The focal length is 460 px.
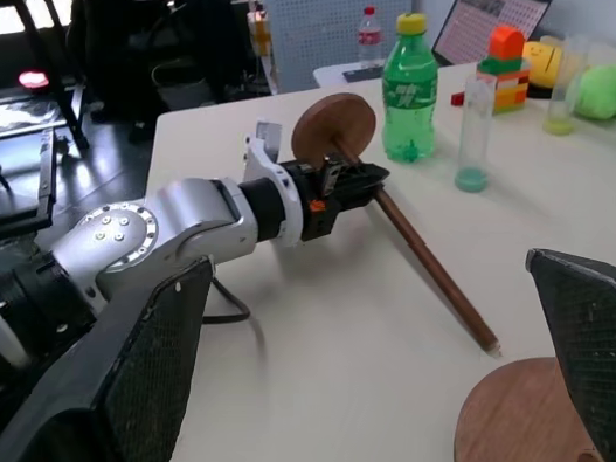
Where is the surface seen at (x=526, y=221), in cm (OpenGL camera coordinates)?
(20.5, 0.9, -42.5)

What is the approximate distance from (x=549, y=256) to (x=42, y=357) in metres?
0.30

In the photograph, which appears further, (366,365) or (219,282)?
(219,282)

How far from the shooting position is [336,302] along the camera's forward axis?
0.37m

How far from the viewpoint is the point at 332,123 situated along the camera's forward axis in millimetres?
424

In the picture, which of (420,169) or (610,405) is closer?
(610,405)

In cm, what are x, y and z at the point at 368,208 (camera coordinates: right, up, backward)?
(6.2, 2.2, -46.5)

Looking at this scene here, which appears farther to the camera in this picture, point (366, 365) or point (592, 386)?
point (366, 365)

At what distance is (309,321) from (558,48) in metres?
0.55

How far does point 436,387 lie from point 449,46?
3.338 ft

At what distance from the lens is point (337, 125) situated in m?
0.43

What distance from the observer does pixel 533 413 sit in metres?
0.27

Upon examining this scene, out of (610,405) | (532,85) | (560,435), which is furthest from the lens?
(532,85)

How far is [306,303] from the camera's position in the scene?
369mm

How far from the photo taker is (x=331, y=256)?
0.41 m

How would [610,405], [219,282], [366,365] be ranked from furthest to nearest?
[219,282]
[366,365]
[610,405]

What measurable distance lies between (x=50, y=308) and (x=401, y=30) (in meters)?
0.40

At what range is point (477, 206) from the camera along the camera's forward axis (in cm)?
45.2

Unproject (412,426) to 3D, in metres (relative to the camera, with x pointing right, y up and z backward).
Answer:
(0.064, -0.119, -0.279)

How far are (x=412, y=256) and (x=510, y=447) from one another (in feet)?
0.59

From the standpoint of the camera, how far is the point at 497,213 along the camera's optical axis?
17.31 inches

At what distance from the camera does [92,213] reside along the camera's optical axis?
12.29 inches

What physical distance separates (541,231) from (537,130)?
21.2cm
